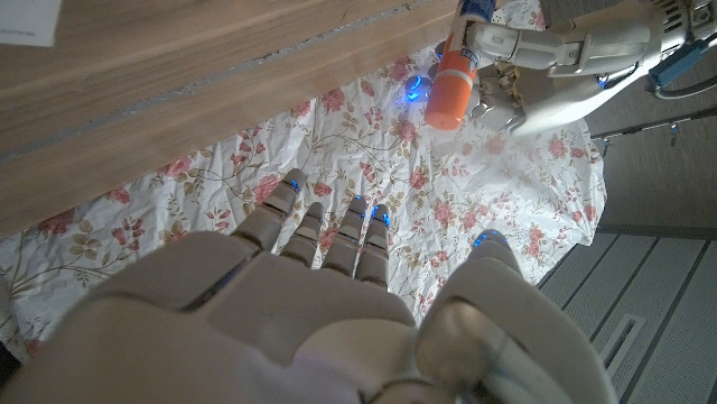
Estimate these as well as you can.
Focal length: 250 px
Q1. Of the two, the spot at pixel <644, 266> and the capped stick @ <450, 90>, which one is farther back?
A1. The spot at pixel <644, 266>.

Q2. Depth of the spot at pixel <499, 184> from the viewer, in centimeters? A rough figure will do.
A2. 78 cm.

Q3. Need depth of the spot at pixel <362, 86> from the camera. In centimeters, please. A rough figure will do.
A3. 65 cm.

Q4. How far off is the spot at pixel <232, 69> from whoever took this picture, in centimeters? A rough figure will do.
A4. 30 cm.

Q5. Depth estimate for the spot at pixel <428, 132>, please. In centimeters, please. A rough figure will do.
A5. 69 cm.

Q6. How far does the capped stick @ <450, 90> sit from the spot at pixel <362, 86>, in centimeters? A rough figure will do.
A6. 53 cm.

